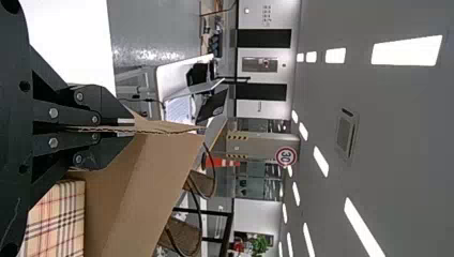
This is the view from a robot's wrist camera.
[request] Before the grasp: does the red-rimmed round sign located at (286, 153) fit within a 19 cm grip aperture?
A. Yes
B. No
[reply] B
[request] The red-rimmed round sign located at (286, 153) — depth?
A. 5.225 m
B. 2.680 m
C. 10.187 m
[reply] A
